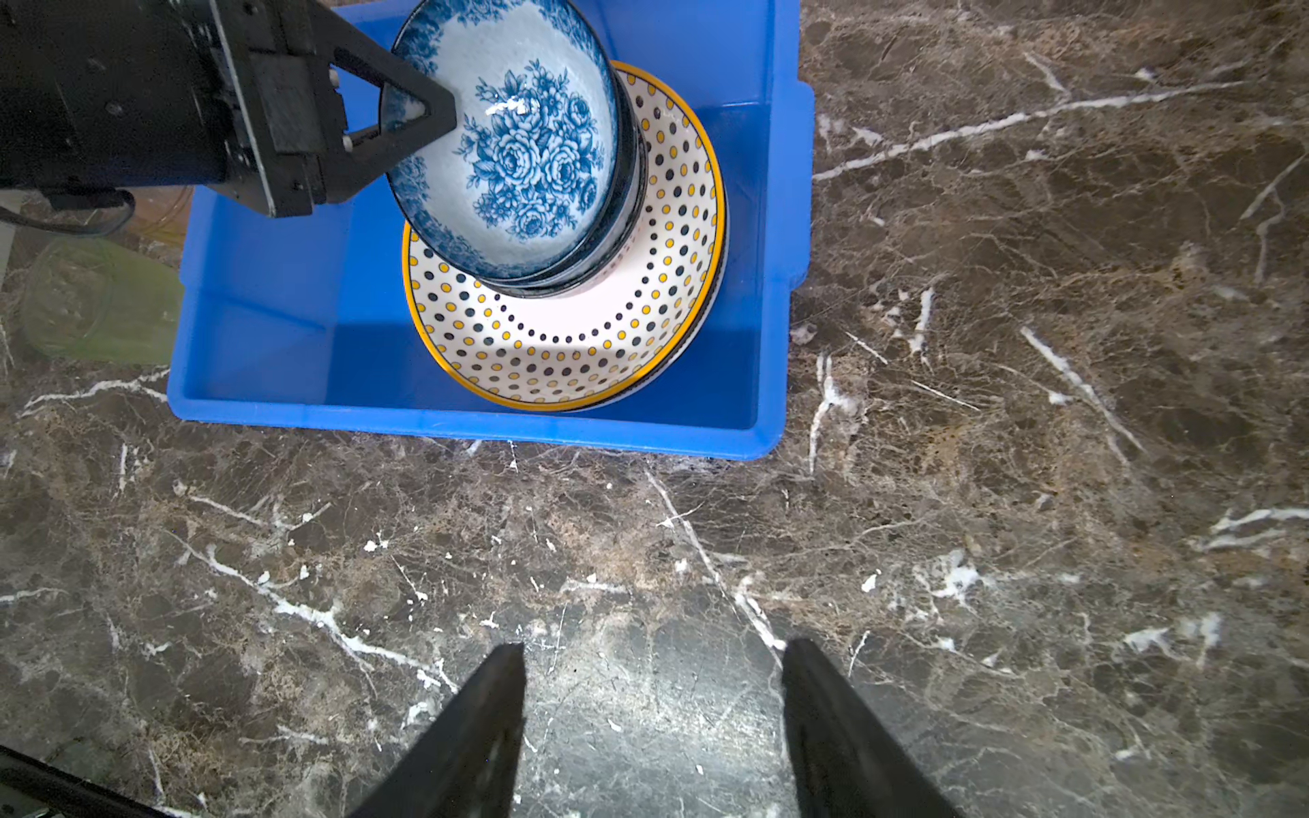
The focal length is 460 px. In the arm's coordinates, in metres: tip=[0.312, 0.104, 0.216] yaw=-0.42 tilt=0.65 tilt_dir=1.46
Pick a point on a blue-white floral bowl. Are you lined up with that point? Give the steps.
Blue-white floral bowl: at (502, 191)
Where the gripper would land if lowered straight down: (723, 539)
Error right in the picture: about -0.106 m
Error up in the picture: about 0.181 m
Picture right, in the arm's axes = (cos(yaw), sin(yaw)) = (cos(-0.42), sin(-0.42)) = (0.913, -0.408)
Picture up, in the arm's axes = (-sin(yaw), cos(yaw)) = (0.408, 0.913)
Move = error right * picture right + error up * picture up = -0.106 * (0.913, -0.408) + 0.181 * (0.408, 0.913) = (-0.023, 0.209) m
Goal = tip + move = (0.312, 0.104) + (-0.023, 0.209) = (0.289, 0.313) m
Distance to move = sqrt((-0.023)^2 + 0.209^2) = 0.210 m
Lined up (within 0.02 m)? 0.210 >= 0.02, so no
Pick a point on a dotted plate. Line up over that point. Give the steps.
Dotted plate: at (561, 353)
Where the gripper would land if lowered straight down: (723, 539)
Error right in the picture: about -0.096 m
Error up in the picture: about 0.110 m
Picture right, in the arm's axes = (cos(yaw), sin(yaw)) = (cos(-0.42), sin(-0.42)) = (0.913, -0.408)
Picture up, in the arm's axes = (-sin(yaw), cos(yaw)) = (0.408, 0.913)
Move = error right * picture right + error up * picture up = -0.096 * (0.913, -0.408) + 0.110 * (0.408, 0.913) = (-0.043, 0.140) m
Goal = tip + move = (0.312, 0.104) + (-0.043, 0.140) = (0.269, 0.244) m
Distance to move = sqrt((-0.043)^2 + 0.140^2) = 0.146 m
Lined up already (within 0.02 m)? 0.146 >= 0.02, so no
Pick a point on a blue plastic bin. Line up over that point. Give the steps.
Blue plastic bin: at (297, 339)
Where the gripper would land if lowered straight down: (723, 539)
Error right in the picture: about -0.308 m
Error up in the picture: about 0.135 m
Picture right, in the arm's axes = (cos(yaw), sin(yaw)) = (cos(-0.42), sin(-0.42)) = (0.913, -0.408)
Picture up, in the arm's axes = (-sin(yaw), cos(yaw)) = (0.408, 0.913)
Move = error right * picture right + error up * picture up = -0.308 * (0.913, -0.408) + 0.135 * (0.408, 0.913) = (-0.226, 0.249) m
Goal = tip + move = (0.312, 0.104) + (-0.226, 0.249) = (0.086, 0.353) m
Distance to move = sqrt((-0.226)^2 + 0.249^2) = 0.336 m
Lined up already (within 0.02 m)? 0.336 >= 0.02, so no
